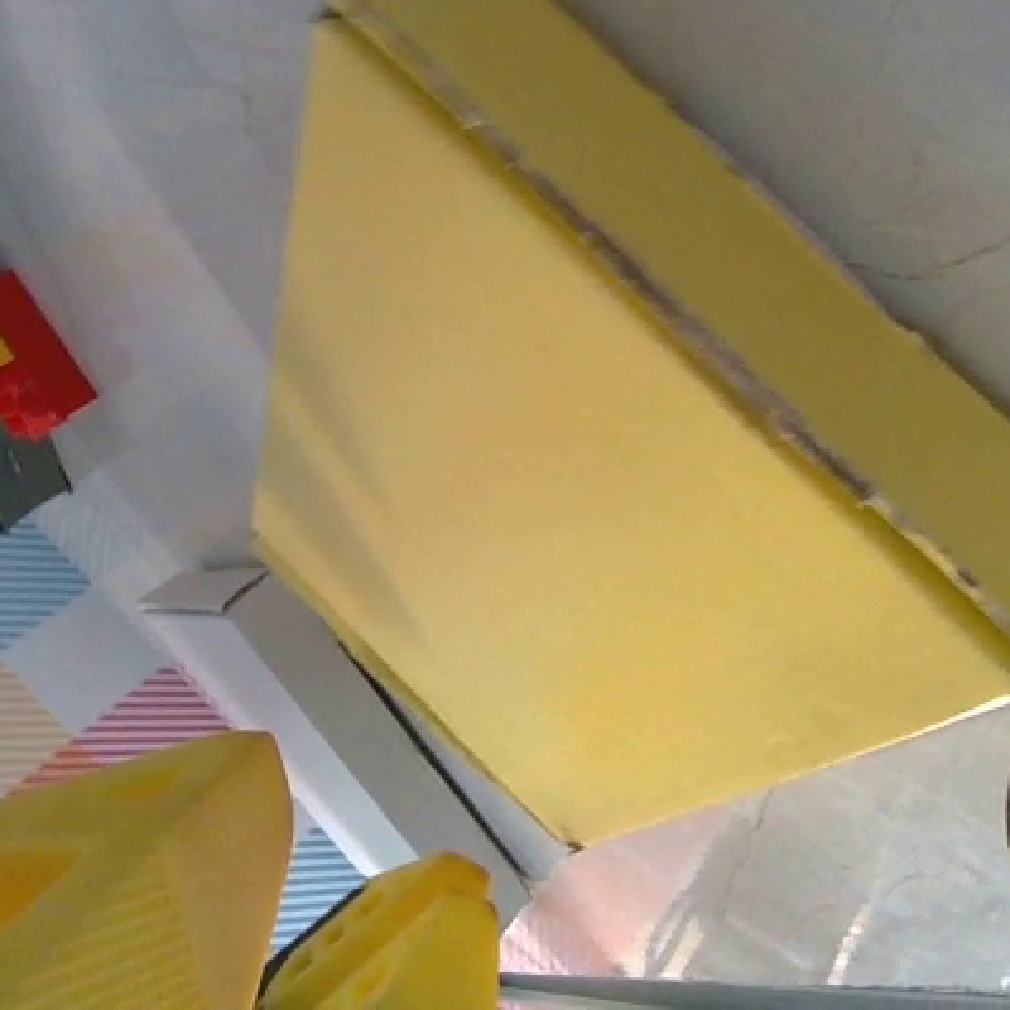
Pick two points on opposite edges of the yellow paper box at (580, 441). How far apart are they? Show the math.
True span: about 12.8 cm
Edge pixels: (298, 180), (900, 738)
Span in the image = sqrt((900 - 298)^2 + (738 - 180)^2) = 821 px
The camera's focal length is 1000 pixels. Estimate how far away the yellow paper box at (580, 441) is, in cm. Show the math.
Distance = focal length * true span / span in the image = 1000 * 12.8 / 821 = 15.6 cm
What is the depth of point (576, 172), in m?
0.132
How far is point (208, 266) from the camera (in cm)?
28.8
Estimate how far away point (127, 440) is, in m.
0.449
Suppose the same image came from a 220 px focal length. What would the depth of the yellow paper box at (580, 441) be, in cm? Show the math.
Distance = focal length * true span / span in the image = 220 * 12.8 / 821 = 3.4 cm
